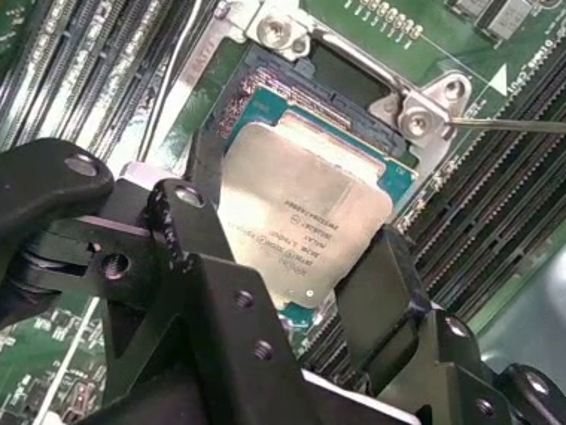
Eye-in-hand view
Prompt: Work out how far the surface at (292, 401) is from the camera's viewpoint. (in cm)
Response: 7.1 cm

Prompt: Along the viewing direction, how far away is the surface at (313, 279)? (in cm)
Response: 15.2 cm

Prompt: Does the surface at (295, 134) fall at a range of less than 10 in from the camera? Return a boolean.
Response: true

